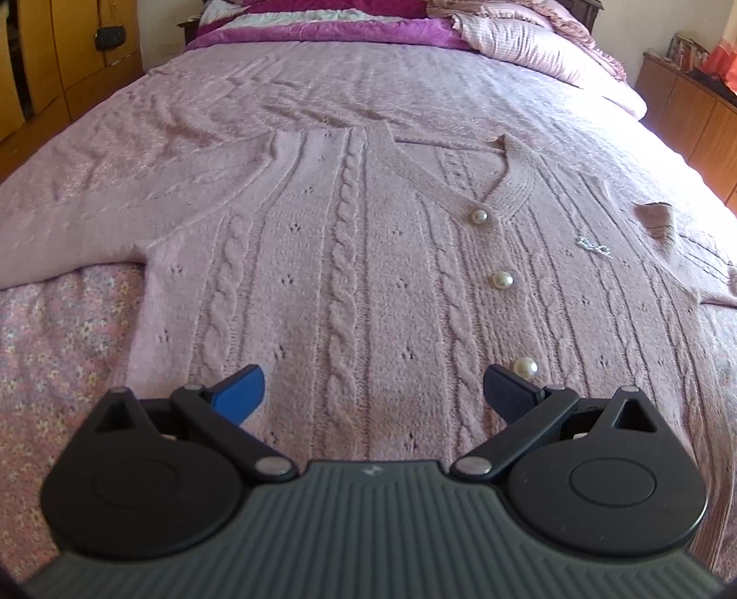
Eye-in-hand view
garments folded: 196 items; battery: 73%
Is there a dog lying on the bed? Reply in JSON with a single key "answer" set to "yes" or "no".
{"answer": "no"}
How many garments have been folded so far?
196 items
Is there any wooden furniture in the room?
Yes, there is.
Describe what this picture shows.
A pink cable-knit cardigan is spread out on a bed with a floral cover, with a dark two-fingered gripper in the foreground.
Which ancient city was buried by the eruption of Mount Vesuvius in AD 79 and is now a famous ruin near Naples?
Pompeii
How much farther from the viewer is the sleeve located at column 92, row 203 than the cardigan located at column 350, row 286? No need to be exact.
4cm
